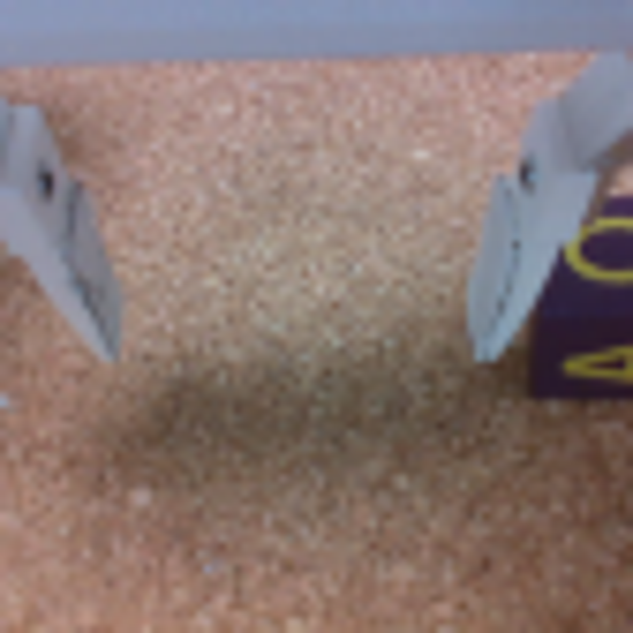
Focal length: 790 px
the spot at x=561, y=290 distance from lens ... 17.2 cm
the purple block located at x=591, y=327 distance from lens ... 17.1 cm
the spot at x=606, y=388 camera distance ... 18.7 cm
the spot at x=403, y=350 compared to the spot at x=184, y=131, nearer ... The spot at x=403, y=350
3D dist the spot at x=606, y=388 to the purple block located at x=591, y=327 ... 2.3 cm
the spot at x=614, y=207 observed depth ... 18.3 cm
